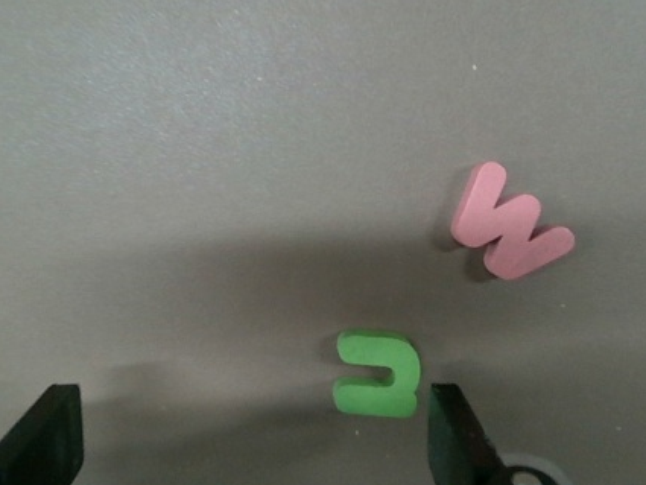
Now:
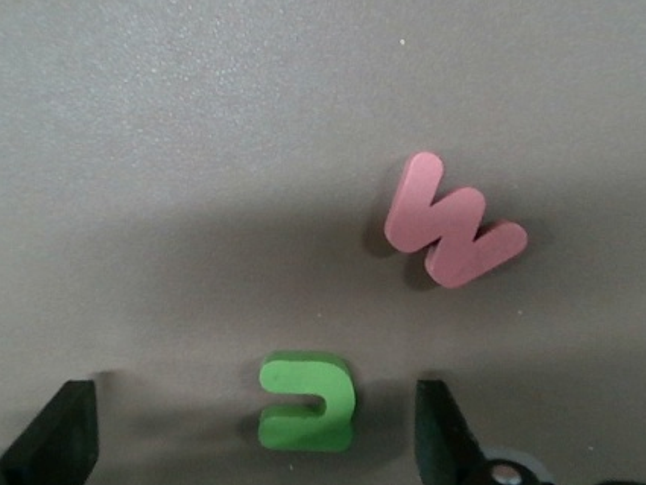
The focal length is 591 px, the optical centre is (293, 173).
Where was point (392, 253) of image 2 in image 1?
[457, 247]
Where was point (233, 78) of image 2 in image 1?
[327, 91]
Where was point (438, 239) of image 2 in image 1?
[498, 238]
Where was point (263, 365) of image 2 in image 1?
[341, 339]
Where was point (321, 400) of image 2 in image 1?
[390, 372]
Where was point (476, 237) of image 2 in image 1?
[531, 238]
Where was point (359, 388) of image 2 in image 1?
[423, 363]
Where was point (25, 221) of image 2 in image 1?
[140, 204]
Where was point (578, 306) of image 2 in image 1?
[615, 303]
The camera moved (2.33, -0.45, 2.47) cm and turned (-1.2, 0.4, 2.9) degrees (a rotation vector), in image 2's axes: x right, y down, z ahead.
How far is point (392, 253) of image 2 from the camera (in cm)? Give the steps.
Same point in image 1: (457, 247)
Lens distortion: small
With the camera's turn undone = (457, 247) rotated by (1.2, -0.4, -2.9) degrees = (455, 226)
Disparity in x = 455 - 392 = 63 px
Pixels from centre = 455 - 293 = 162 px
Depth = (focal length × move right - pixels from centre × move ahead) / disparity = (591 × 2.33 - 162 × 2.47) / 63 = (1377.03 - 400.14) / 63 = 976.89 / 63 = 15.5 cm
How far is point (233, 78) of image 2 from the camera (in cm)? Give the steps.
Same point in image 1: (327, 91)
Lens distortion: small
With the camera's turn undone = (327, 91) rotated by (1.2, -0.4, -2.9) degrees = (318, 77)
Disparity in x = 318 - 233 = 85 px
Pixels from centre = 318 - 293 = 25 px
Depth = (focal length × move right - pixels from centre × move ahead) / disparity = (591 × 2.33 - 25 × 2.47) / 85 = (1377.03 - 61.75) / 85 = 1315.28 / 85 = 15.5 cm
